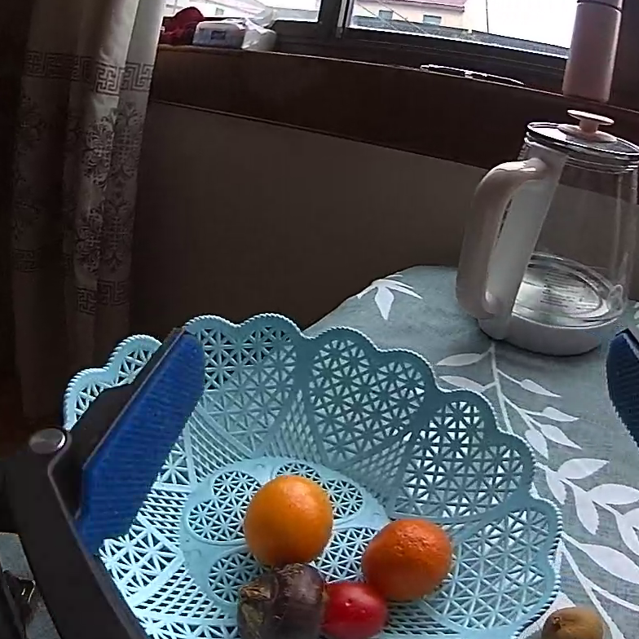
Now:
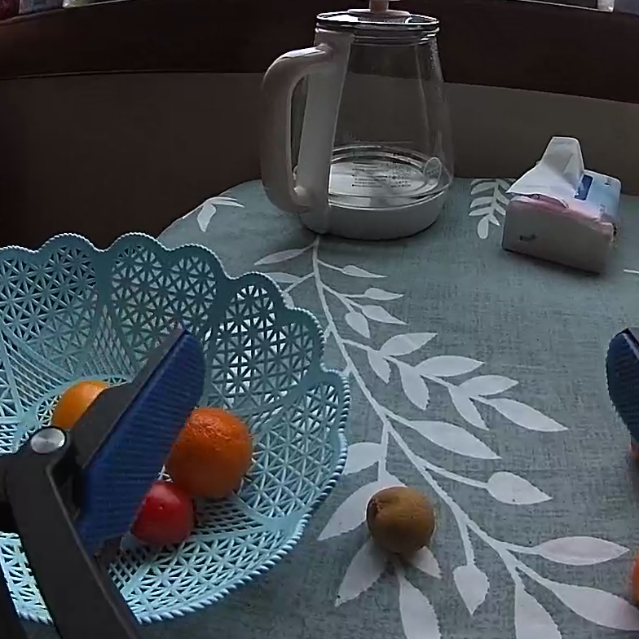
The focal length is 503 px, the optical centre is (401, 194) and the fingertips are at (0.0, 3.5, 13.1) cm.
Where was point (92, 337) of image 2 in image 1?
[281, 419]
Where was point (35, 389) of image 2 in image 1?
[212, 461]
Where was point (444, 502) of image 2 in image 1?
[604, 621]
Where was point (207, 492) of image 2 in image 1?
[398, 595]
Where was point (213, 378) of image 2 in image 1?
[404, 482]
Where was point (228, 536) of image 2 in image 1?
out of view
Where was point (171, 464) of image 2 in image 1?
[366, 566]
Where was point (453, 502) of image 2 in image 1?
[612, 621]
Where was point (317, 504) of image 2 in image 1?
[526, 624]
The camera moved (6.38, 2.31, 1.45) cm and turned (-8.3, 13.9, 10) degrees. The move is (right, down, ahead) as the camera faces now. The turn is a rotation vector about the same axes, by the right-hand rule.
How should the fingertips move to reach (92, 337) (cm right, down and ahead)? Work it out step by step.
In image 1: (281, 419)
Lens distortion: too large to triangulate
Estimated depth ≈ 23.0 cm
Right of the camera ≈ -17.0 cm
Down from the camera ≈ 7.8 cm
From the fingertips = (right, down, depth) - fingertips = (-17.0, 7.8, 23.0) - (0.0, 3.5, 13.1) = (-17.0, 4.3, 9.9) cm
Would the fingertips close on that exact spot? no
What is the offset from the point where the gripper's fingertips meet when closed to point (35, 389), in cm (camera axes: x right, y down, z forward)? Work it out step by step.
In image 1: (212, 461)
Lens distortion: too large to triangulate
Estimated depth ≈ 19.4 cm
Right of the camera ≈ -19.0 cm
Down from the camera ≈ 10.1 cm
From the fingertips = (right, down, depth) - fingertips = (-19.0, 10.1, 19.4) - (0.0, 3.5, 13.1) = (-19.0, 6.6, 6.3) cm
Would the fingertips close on that exact spot? no
